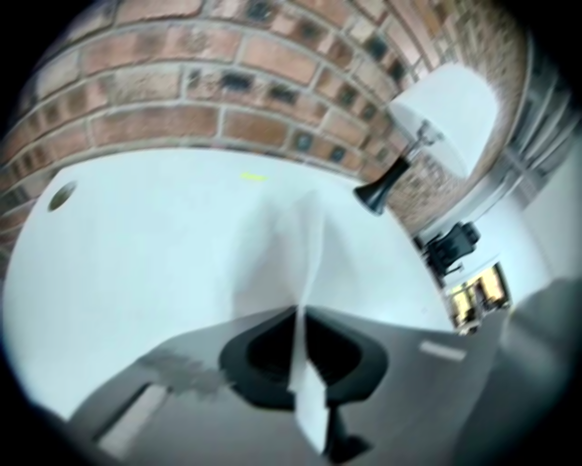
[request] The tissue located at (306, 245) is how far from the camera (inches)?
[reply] approximately 6.2 inches
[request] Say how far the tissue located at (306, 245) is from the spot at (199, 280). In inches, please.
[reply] approximately 4.4 inches
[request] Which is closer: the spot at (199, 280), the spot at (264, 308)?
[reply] the spot at (199, 280)
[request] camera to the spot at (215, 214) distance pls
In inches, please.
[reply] approximately 5.1 inches
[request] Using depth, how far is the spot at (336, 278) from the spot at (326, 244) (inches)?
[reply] approximately 1.7 inches
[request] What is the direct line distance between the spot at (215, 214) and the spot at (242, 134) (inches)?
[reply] approximately 6.7 inches
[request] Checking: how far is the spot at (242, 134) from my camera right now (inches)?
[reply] approximately 7.7 inches
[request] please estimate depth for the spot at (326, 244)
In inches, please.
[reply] approximately 6.7 inches
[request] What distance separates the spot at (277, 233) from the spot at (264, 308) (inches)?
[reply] approximately 3.1 inches
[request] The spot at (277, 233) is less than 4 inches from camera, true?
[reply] nope
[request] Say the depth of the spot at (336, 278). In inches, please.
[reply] approximately 5.8 inches
